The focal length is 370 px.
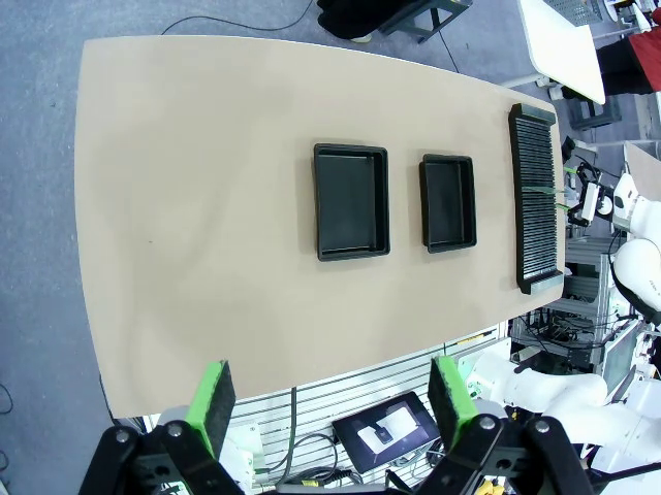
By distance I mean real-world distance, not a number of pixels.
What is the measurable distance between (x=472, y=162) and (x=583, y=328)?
2194mm

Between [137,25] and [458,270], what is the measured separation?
1457 mm

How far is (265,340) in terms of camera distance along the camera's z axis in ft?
1.93

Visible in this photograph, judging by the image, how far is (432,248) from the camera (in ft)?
2.27

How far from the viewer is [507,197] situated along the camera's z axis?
83.3 centimetres

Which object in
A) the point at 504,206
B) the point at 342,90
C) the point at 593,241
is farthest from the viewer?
the point at 593,241

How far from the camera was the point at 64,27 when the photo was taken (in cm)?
99.7

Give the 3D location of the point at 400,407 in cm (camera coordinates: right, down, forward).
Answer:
(17.6, 39.5, 87.5)

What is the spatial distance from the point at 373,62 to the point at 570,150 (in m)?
2.60

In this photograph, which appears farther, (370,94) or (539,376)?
(539,376)

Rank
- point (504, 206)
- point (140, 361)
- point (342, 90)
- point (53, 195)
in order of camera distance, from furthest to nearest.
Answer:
point (53, 195) → point (504, 206) → point (342, 90) → point (140, 361)

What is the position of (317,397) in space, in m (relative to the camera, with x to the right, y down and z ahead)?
(-0.030, 0.331, 0.801)

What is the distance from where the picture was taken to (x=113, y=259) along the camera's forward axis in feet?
1.55

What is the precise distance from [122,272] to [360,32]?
4.839 feet

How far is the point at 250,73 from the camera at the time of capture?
0.54 meters

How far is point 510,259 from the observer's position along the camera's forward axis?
0.85 metres

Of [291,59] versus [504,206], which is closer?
[291,59]

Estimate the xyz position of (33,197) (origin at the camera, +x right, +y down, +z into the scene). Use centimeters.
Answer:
(-109.1, -20.2, 104.3)

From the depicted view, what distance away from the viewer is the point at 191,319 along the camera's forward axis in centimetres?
53.2

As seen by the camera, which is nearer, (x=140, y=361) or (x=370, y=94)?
(x=140, y=361)

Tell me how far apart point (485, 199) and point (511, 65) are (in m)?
2.02

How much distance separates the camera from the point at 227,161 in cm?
53.7

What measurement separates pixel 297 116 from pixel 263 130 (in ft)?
0.21
